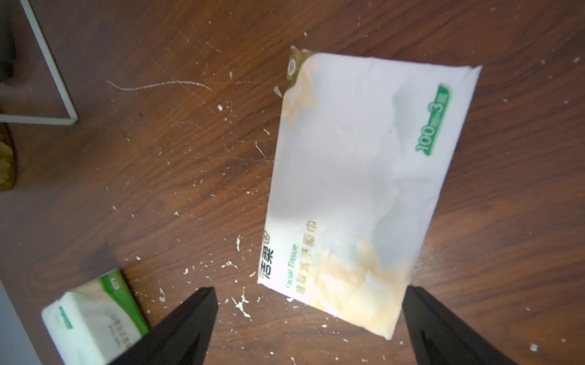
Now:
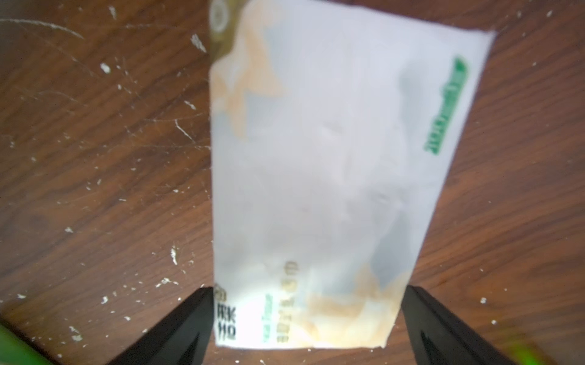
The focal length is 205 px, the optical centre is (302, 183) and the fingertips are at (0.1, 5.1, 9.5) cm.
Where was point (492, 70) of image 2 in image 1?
[520, 107]
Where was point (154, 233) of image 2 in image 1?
[228, 223]
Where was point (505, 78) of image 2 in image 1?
[535, 114]
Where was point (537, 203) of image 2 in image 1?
out of view
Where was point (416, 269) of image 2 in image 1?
[448, 293]
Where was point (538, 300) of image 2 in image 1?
out of view
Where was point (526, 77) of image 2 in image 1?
[558, 114]
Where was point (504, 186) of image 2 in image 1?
[546, 217]
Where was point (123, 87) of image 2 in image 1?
[228, 119]
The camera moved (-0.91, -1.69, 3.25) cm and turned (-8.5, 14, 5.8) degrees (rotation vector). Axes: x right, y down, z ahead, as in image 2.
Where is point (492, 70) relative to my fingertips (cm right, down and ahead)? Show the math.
In image 1: (520, 107)
Lens distortion: small
Without the rotation = (520, 107) rotated by (8.5, -14, -5.8) degrees = (436, 72)
Shift in x = 436 - 492 = -56 px
Pixels from centre = 436 - 302 = 134 px
Depth = (focal length × move right - pixels from centre × move ahead) / shift = (205 × (-0.91) - 134 × 3.25) / (-56) = (-186.55 - 435.5) / (-56) = -622.05 / (-56) = 11.1 cm
Right of the camera ≈ 10.3 cm
Down from the camera ≈ -5.7 cm
From the fingertips = (right, down, depth) - fingertips = (10.3, -5.7, 11.1) - (0.1, 5.1, 9.5) = (10.2, -10.8, 1.6) cm
Between the fingers? no
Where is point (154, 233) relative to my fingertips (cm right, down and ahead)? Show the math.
In image 1: (228, 223)
Lens distortion: small
Without the rotation = (228, 223) rotated by (8.5, -14, -5.8) degrees = (171, 206)
Shift in y = 206 - 233 = -27 px
Pixels from centre = 206 - 183 = 23 px
Depth = (focal length × move down - pixels from centre × move ahead) / shift = (205 × (-1.69) - 23 × 3.25) / (-27) = (-346.45 - 74.75) / (-27) = -421.2 / (-27) = 15.6 cm
Right of the camera ≈ -11.3 cm
Down from the camera ≈ 3.6 cm
From the fingertips = (right, down, depth) - fingertips = (-11.3, 3.6, 15.6) - (0.1, 5.1, 9.5) = (-11.4, -1.5, 6.1) cm
Between the fingers? no
